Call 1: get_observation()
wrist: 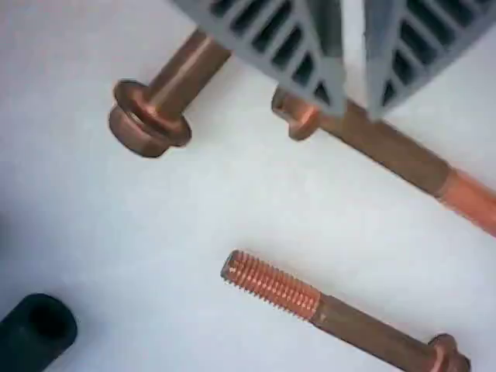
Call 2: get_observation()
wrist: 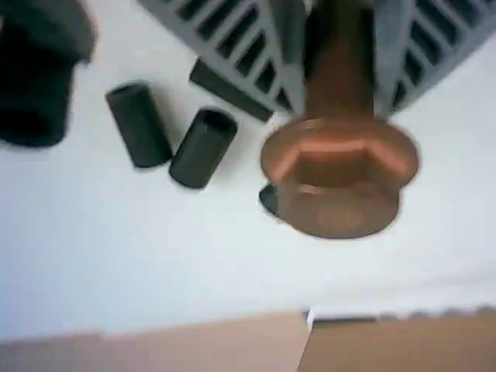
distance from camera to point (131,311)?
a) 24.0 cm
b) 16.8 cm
a
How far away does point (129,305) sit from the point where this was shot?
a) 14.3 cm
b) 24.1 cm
b
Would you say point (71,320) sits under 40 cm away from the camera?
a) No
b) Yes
b
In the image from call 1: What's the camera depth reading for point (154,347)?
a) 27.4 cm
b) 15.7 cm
b
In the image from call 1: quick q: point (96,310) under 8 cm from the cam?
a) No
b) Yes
a
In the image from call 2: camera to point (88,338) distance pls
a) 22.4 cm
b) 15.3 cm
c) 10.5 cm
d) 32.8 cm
a
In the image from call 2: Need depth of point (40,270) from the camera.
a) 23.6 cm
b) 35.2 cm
a
